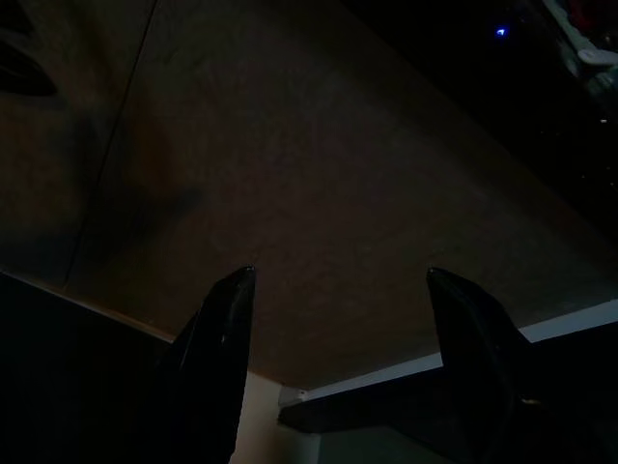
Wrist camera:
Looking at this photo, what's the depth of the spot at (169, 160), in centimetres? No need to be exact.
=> About 41 centimetres.
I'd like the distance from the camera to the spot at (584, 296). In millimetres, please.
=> Depth: 440 millimetres.
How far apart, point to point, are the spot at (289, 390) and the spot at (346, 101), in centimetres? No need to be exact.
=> 70 centimetres
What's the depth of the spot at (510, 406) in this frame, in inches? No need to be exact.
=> Roughly 3 inches from the viewpoint.
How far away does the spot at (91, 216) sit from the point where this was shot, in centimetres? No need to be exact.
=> The spot at (91, 216) sits about 51 centimetres away.
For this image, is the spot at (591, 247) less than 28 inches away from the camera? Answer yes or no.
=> yes
